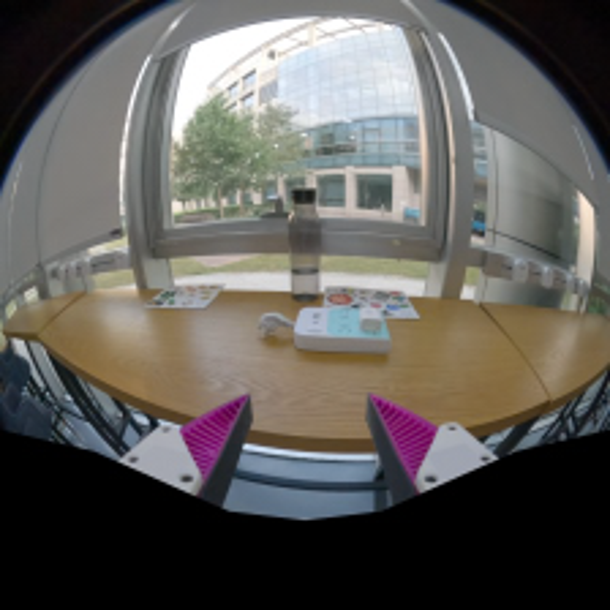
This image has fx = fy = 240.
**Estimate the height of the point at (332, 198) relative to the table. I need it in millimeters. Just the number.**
229

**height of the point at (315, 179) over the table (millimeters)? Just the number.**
284

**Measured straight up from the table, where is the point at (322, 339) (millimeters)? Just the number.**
25

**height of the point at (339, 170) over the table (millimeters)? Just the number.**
313

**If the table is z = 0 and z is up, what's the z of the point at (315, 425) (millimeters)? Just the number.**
0

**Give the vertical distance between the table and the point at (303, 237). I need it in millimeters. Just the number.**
151

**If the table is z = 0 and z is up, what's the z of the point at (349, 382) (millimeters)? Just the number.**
0

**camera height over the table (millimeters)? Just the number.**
237

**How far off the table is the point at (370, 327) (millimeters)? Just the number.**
38

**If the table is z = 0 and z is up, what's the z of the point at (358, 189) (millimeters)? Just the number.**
259

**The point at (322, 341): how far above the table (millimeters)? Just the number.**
20

